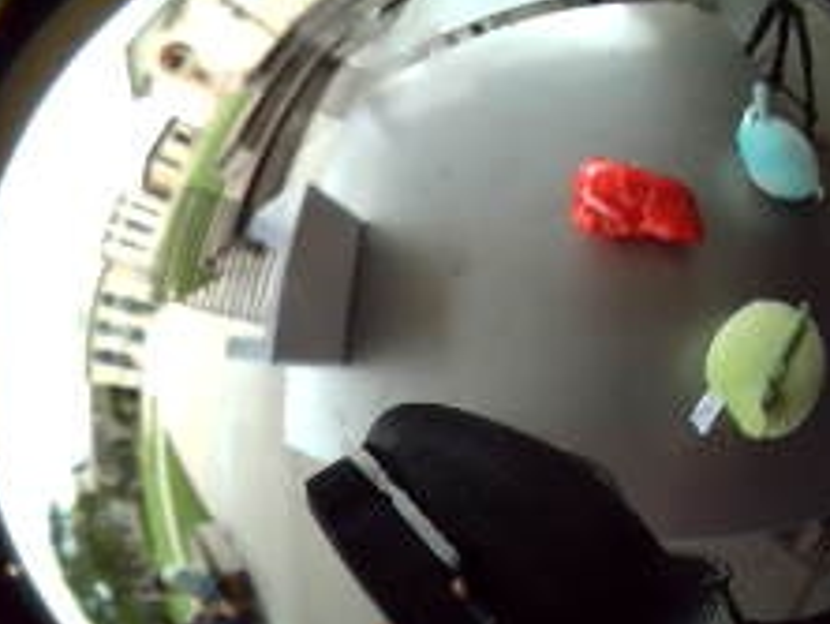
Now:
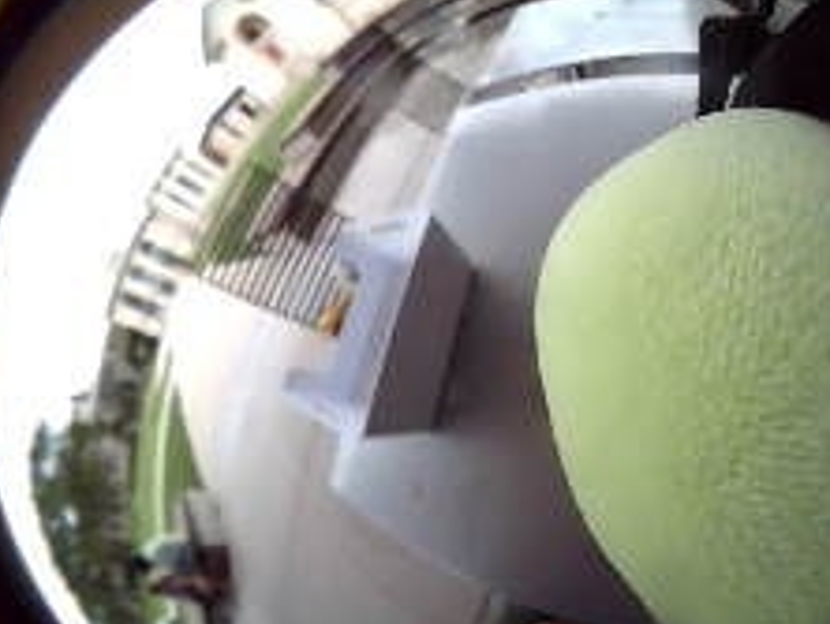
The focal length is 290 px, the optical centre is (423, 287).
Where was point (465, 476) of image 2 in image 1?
[375, 398]
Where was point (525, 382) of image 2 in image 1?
[408, 306]
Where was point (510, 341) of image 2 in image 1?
[394, 276]
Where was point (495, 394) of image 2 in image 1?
[388, 322]
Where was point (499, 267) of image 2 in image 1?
[386, 217]
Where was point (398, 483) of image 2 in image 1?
[330, 421]
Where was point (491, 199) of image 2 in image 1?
[378, 167]
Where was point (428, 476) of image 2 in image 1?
[349, 407]
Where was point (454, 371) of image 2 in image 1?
[357, 313]
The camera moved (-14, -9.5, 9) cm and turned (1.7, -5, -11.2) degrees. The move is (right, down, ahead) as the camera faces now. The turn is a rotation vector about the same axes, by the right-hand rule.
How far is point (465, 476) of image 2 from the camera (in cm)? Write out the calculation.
Match in image 1: (375, 398)
Lens distortion: too large to triangulate
Depth ≈ 38.2 cm
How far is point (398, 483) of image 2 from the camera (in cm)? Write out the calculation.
Match in image 1: (330, 421)
Lens distortion: too large to triangulate
Depth ≈ 43.0 cm
